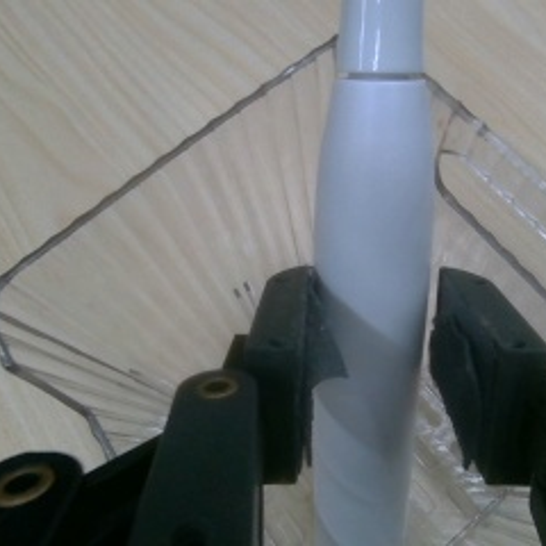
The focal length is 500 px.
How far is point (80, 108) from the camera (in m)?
0.24
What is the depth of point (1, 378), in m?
0.19
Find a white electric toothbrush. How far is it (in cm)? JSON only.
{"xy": [374, 187], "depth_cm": 8.0}
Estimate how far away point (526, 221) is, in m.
0.21
